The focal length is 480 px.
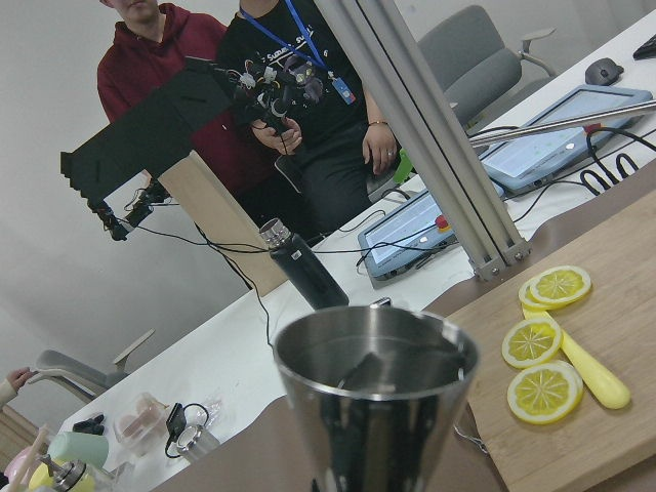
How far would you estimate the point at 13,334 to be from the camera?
2.482m

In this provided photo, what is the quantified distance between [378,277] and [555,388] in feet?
1.823

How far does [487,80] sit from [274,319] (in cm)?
160.9

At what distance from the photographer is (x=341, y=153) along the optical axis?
58.70 inches

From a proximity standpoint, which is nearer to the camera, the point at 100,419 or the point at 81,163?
the point at 81,163

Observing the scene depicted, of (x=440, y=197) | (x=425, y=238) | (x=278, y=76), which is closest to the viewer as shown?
(x=440, y=197)

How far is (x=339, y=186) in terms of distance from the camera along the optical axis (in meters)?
1.414

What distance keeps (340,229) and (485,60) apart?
1.372 meters

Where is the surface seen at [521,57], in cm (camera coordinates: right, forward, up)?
(87.7, 216.7, 86.9)

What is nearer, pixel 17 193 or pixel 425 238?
pixel 425 238

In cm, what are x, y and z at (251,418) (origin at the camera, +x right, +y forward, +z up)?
(-13.8, 85.3, -30.4)

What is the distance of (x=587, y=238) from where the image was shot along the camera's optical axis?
1.709 ft

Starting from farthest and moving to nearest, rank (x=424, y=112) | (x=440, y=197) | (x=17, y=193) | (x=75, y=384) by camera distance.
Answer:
(x=17, y=193) → (x=75, y=384) → (x=440, y=197) → (x=424, y=112)

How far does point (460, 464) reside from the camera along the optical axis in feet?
1.371

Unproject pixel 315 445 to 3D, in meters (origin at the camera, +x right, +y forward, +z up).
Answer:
(-0.006, 0.213, -0.088)

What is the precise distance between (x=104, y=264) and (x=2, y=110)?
0.843m

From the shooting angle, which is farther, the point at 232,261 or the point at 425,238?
the point at 232,261

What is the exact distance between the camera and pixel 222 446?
25.33 inches

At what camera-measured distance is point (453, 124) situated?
51.0 centimetres

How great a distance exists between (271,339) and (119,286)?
1.776 meters

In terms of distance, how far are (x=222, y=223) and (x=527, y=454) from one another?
3.008 feet

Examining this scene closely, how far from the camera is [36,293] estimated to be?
244.2cm

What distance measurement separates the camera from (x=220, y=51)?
60.24 inches
